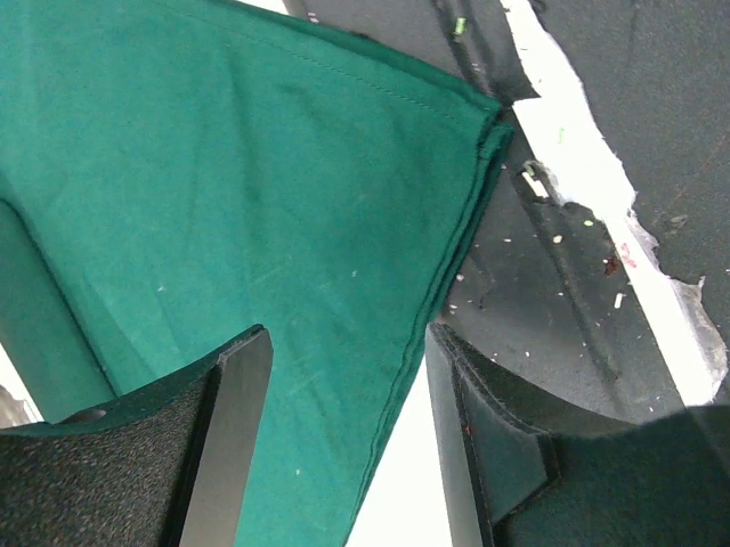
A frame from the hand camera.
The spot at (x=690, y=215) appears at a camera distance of 12.2 cm.
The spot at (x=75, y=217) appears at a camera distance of 25.5 cm.
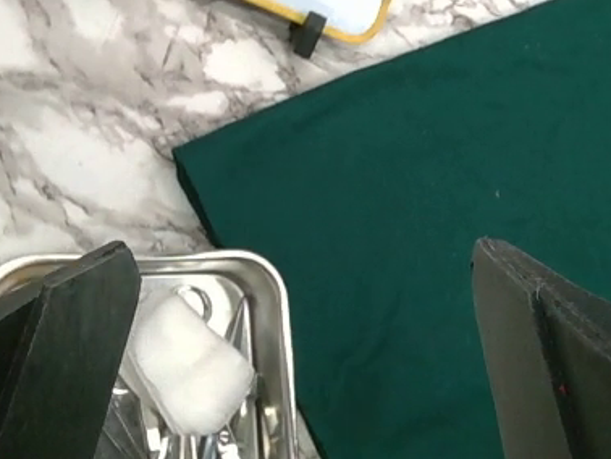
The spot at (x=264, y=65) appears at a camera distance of 43.9 cm.
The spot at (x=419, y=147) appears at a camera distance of 47.4 cm.
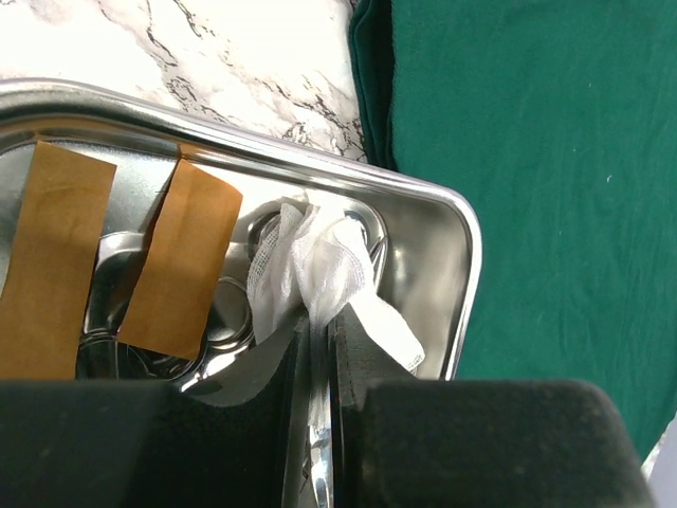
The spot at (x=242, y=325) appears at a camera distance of 15.1 cm.
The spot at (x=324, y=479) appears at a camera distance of 17.1 cm.
